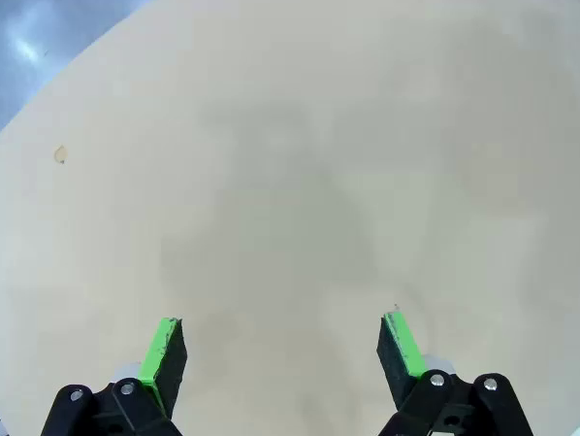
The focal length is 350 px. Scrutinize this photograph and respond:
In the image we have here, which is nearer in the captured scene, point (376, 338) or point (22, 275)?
point (376, 338)

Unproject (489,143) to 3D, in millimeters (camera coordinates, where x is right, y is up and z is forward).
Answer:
(166, 63, 257)

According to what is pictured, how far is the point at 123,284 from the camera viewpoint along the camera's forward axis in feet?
0.87

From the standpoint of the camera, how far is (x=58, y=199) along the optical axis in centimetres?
28.3

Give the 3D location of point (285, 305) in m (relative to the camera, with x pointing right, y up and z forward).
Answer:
(-0.003, -0.064, 0.253)

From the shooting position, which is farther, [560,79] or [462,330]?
[560,79]

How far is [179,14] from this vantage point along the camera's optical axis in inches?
11.88

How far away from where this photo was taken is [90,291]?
267mm

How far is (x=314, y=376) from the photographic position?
0.24 metres

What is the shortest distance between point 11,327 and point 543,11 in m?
0.67

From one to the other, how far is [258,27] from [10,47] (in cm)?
210.3

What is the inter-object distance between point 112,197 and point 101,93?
11.0 centimetres

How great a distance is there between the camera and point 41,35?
1372mm

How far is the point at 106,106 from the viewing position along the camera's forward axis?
293 millimetres

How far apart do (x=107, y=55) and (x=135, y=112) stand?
0.09 meters

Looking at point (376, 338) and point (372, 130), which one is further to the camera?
point (372, 130)

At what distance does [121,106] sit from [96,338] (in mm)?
210

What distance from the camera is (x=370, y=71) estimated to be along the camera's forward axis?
0.900ft

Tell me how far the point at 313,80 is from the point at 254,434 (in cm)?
29.0

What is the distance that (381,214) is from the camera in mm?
256

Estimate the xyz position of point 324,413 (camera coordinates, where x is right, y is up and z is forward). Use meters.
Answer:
(0.027, -0.147, 0.238)
